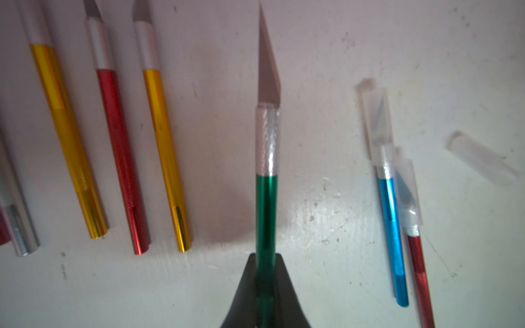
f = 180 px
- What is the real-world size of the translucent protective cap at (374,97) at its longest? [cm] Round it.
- ~4cm
